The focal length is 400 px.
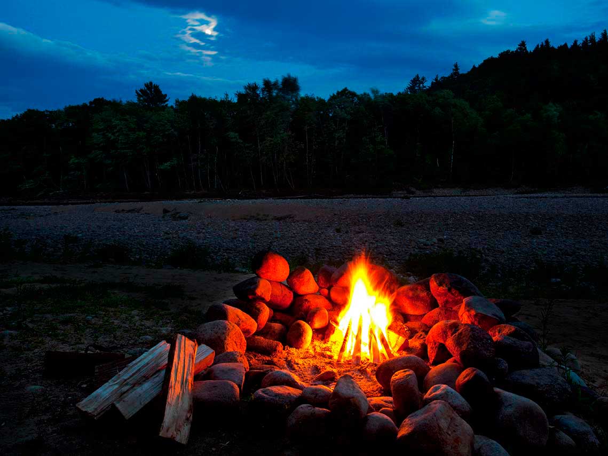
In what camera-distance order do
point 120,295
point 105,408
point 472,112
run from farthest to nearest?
point 472,112, point 120,295, point 105,408

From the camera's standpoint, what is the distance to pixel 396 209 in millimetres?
21309

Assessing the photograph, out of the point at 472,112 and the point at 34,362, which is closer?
the point at 34,362

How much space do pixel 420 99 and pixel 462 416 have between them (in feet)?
162

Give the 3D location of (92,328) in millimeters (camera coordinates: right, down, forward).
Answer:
(-2913, 1387, 5557)

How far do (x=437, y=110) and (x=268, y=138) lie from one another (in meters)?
19.7

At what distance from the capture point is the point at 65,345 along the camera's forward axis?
495cm

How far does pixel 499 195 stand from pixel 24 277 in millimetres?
28121

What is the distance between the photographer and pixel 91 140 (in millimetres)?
49397

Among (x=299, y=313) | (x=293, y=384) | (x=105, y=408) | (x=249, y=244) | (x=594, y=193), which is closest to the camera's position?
(x=105, y=408)

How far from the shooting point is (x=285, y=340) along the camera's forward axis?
5.57 metres

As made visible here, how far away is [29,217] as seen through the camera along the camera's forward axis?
2351cm

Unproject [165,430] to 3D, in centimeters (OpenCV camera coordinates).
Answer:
(-103, 150, 299)

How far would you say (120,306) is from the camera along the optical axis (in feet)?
21.6

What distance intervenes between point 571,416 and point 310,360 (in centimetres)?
269

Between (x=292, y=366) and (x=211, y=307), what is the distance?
51.0 inches

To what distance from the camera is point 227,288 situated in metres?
8.16

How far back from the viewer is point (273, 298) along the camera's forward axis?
5.79m

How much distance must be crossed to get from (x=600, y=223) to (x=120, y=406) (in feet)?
60.6

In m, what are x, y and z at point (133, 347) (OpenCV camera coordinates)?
(-2.11, 1.48, 4.97)

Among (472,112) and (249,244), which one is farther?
(472,112)

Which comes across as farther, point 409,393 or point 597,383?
point 597,383

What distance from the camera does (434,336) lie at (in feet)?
14.5
